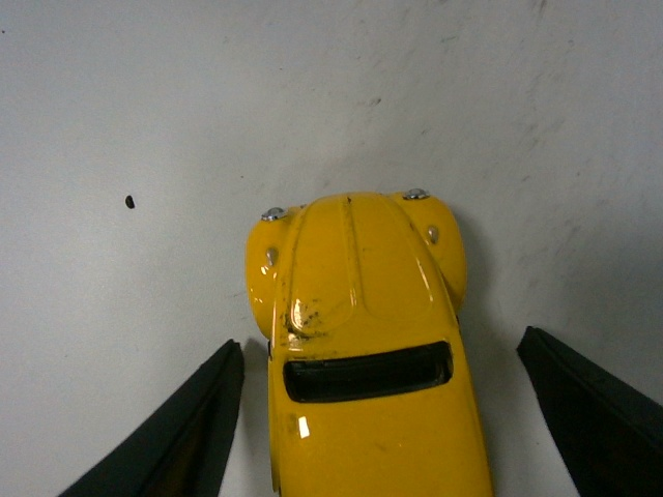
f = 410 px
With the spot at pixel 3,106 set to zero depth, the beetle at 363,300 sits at -0.03 m.
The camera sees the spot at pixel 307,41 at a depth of 0.11 m.
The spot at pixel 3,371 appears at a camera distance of 0.11 m.
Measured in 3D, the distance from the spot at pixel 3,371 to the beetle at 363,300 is 0.10 m.
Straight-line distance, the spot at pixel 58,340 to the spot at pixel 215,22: 0.10 m.
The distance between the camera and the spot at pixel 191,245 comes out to 0.11 m.
